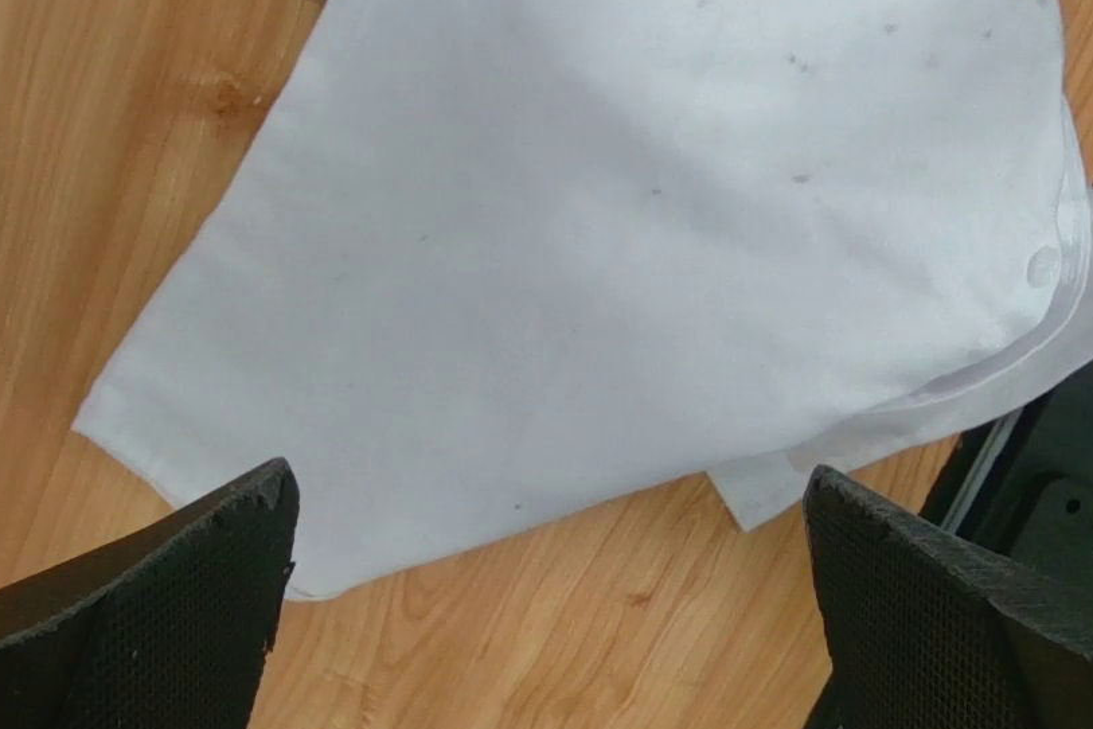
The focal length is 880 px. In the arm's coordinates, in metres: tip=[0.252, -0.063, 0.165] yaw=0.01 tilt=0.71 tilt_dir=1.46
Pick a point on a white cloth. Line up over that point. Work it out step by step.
White cloth: at (647, 229)
Going straight down, the gripper lands at: (507, 355)
Gap right in the image ≈ 0.042 m
Gap up in the image ≈ 0.045 m
Image right, in the arm's axes = (cos(yaw), sin(yaw)) = (cos(0.01), sin(0.01)) = (1.000, 0.010)
Image up, in the arm's axes = (-sin(yaw), cos(yaw)) = (-0.010, 1.000)
Move = gap right × image right + gap up × image up = 0.042 × (1.000, 0.010) + 0.045 × (-0.010, 1.000) = (0.042, 0.045) m
Target = tip + move = (0.252, -0.063) + (0.042, 0.045) = (0.294, -0.018) m
Length of the move = √(0.042² + 0.045²) = 0.062 m
Lined up before moving (within 0.02 m)? 0.062 ≥ 0.02, so no
